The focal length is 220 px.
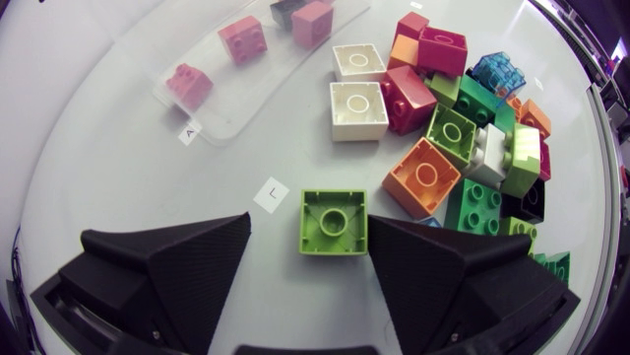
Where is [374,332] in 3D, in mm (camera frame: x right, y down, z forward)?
(39, 96, 94)

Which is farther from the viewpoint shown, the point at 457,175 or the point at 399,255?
the point at 457,175

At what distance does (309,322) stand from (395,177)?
9.2cm

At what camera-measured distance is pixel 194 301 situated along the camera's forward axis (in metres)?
0.05

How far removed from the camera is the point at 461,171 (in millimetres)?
116

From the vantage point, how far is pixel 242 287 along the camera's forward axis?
11.1 cm

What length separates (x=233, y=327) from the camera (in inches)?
3.95

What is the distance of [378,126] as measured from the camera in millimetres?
119

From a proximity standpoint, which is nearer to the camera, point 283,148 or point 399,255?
point 399,255

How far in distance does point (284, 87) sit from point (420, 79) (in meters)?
0.10

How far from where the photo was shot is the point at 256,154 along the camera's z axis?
143mm

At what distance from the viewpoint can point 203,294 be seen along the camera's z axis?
0.197 feet

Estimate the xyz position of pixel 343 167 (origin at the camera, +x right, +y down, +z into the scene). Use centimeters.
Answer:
(2.3, 0.4, 13.4)

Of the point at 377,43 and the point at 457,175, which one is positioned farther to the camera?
the point at 377,43

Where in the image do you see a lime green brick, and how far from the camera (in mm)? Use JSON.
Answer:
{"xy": [333, 221], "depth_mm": 108}

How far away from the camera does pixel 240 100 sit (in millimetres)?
161

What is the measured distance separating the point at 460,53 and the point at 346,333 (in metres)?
0.17

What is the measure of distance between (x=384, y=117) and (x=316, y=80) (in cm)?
6.8
